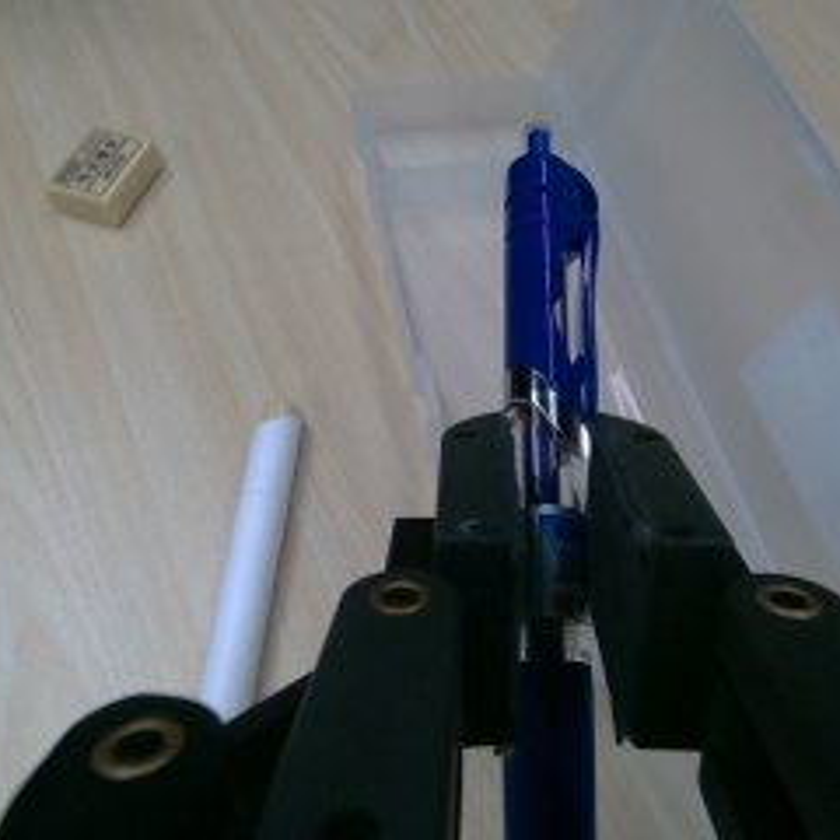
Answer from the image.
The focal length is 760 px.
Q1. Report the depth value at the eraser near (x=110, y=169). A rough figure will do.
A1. 10 inches

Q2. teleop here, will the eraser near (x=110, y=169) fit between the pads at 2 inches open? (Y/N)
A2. Y

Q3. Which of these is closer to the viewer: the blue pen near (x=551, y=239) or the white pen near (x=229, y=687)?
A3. the blue pen

